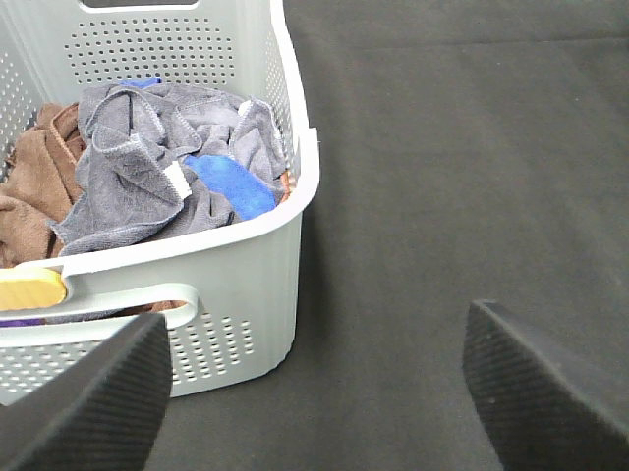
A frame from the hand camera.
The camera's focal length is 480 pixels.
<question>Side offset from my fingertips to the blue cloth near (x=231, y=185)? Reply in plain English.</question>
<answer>It's 7 cm to the left.</answer>
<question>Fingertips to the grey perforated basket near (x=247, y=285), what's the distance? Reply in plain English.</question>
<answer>14 cm away.</answer>
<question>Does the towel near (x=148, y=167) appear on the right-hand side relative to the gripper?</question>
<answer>No</answer>
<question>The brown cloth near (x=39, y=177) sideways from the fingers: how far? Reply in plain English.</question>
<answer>Best guess: 22 cm to the left.</answer>
